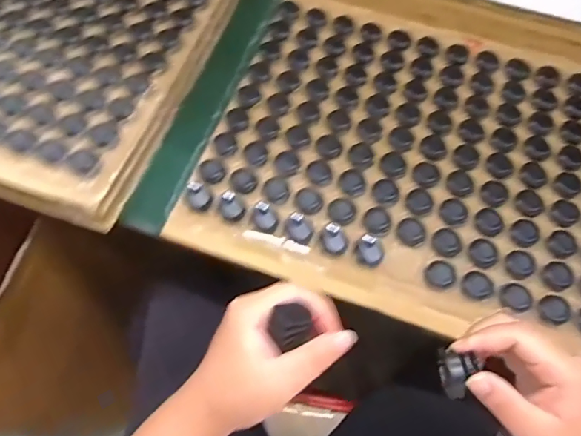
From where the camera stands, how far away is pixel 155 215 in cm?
51.8

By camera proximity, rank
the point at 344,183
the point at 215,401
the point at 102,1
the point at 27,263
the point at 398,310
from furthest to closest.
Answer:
the point at 27,263, the point at 102,1, the point at 344,183, the point at 398,310, the point at 215,401

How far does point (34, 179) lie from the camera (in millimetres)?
470

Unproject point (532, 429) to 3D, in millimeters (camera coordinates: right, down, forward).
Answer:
(153, 133, 288)

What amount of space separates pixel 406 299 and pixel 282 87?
0.951 ft

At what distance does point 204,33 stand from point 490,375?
49.0cm

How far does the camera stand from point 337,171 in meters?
0.511

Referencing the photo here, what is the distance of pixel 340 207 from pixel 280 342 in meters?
0.229

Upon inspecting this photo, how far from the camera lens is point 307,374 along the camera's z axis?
0.925 ft

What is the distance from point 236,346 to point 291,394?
0.046 metres

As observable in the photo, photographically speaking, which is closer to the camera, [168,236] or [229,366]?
[229,366]

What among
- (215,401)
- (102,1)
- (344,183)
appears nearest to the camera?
(215,401)

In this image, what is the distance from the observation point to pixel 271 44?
1.938ft

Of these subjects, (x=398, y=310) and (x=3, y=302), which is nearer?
(x=398, y=310)

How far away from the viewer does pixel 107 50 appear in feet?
1.798

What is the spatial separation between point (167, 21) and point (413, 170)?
1.124ft

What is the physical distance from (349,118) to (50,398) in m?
0.589

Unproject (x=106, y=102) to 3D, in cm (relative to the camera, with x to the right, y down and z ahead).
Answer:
(-20.3, -12.7, 51.5)

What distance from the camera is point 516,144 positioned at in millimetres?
519

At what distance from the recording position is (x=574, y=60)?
1.813 feet

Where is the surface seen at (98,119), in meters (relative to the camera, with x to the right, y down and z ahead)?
(-0.206, -0.107, 0.504)

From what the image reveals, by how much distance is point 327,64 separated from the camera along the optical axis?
57.4cm

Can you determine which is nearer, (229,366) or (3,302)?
(229,366)
